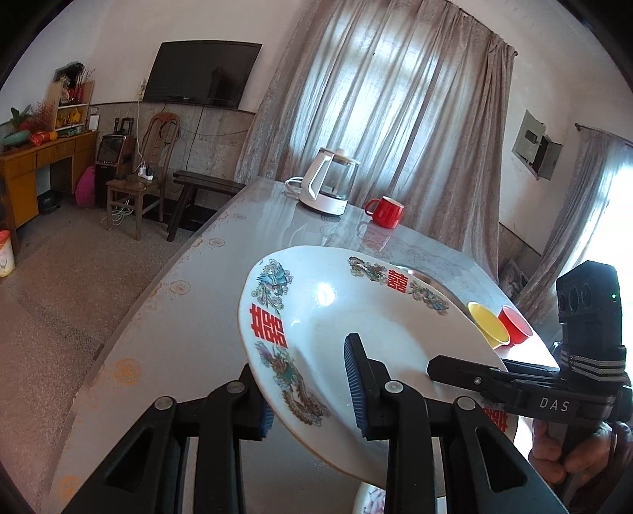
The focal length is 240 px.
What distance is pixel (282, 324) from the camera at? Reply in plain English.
Roughly 0.13 m.
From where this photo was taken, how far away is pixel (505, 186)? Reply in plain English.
The camera is 1.82 m from pixel (505, 186).
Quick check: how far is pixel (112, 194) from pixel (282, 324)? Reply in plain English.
They're about 2.14 m apart.
